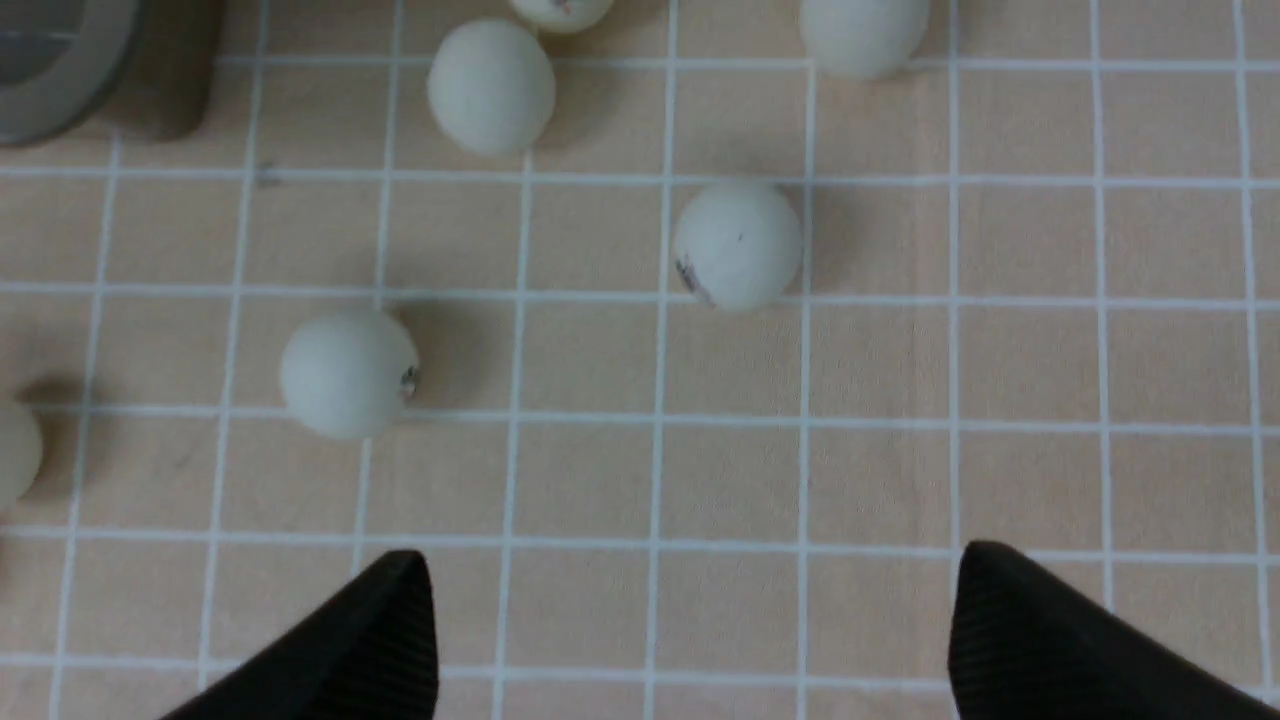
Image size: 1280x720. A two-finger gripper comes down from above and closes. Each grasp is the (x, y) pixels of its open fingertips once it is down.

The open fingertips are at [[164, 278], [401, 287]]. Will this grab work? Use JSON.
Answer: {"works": false, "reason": "slips"}

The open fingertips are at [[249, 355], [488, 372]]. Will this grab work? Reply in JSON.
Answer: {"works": true}

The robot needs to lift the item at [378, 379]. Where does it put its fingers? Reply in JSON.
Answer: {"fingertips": [[336, 472], [397, 284]]}

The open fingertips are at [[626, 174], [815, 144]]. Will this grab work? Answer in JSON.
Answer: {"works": false, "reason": "slips"}

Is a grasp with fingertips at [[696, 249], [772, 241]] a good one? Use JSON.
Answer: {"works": false, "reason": "too_narrow"}

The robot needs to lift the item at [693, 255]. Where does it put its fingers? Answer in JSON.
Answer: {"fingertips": [[643, 238], [830, 277]]}

